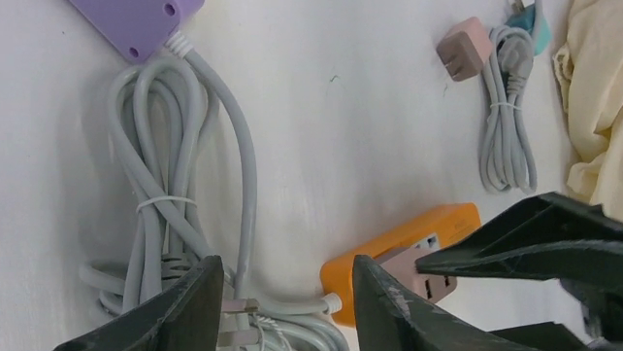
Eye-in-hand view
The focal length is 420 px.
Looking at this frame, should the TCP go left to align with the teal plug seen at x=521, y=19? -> No
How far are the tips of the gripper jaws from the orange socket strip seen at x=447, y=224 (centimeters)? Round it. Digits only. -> 23
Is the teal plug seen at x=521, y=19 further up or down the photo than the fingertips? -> Up
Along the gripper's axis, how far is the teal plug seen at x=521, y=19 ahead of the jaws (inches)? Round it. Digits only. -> 14
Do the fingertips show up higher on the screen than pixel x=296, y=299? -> Yes
